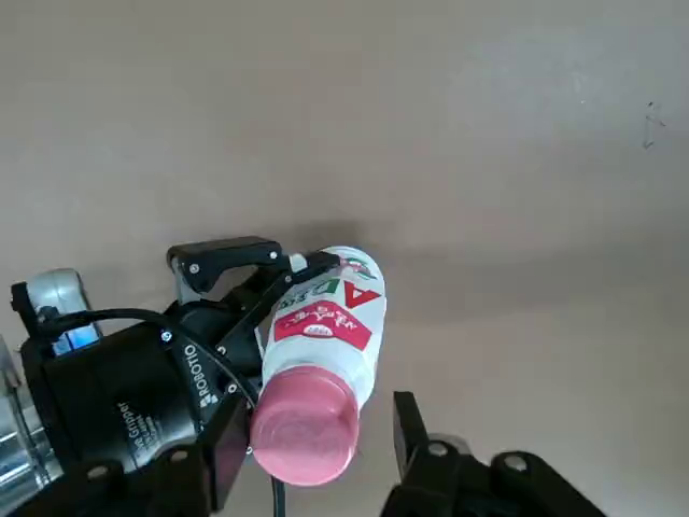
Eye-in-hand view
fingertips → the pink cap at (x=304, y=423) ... 1.0 cm.
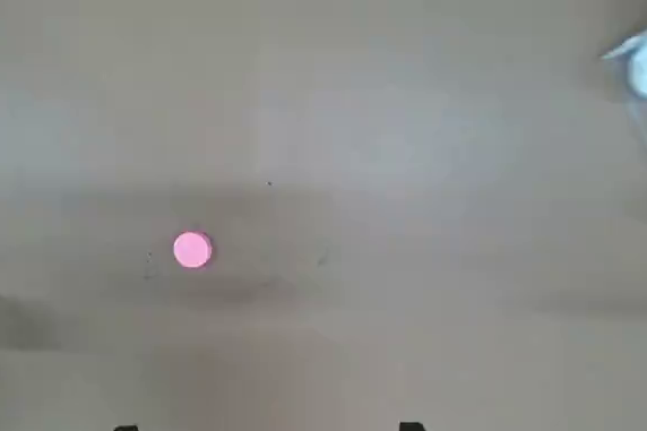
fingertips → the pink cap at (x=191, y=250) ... 34.1 cm.
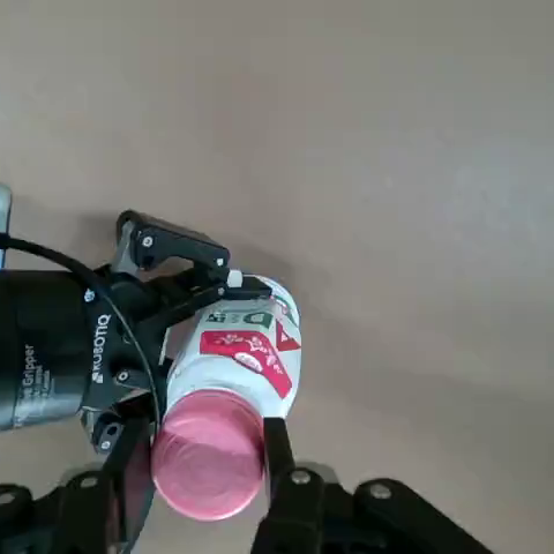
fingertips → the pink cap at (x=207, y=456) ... 0.9 cm.
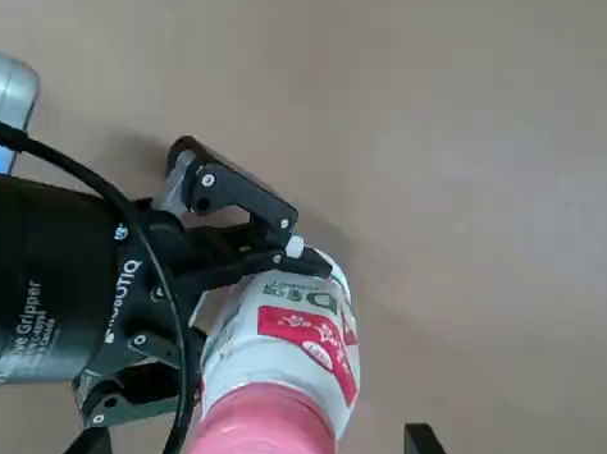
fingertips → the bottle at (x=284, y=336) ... 3.0 cm.
